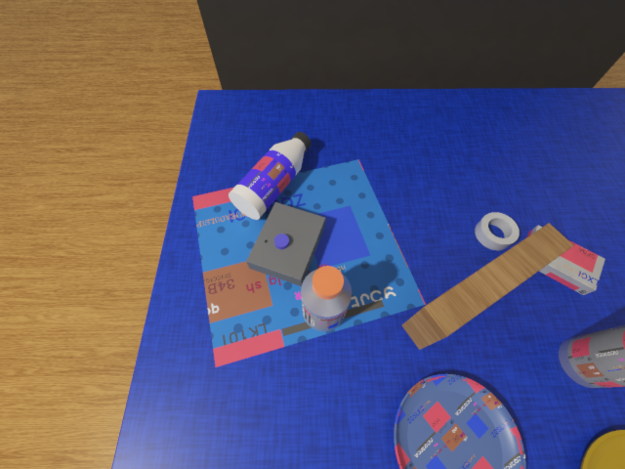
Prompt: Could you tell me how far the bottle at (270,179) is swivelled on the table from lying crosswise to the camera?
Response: 57 degrees.

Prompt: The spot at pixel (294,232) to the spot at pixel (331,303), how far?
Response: 13.9 centimetres.

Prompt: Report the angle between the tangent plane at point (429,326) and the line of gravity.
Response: 0 degrees.

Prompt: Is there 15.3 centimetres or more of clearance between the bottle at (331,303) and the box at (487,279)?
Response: Nope.

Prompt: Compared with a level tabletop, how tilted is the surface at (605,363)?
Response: 90 degrees.

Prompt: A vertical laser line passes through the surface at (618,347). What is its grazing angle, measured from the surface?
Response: 0 degrees.

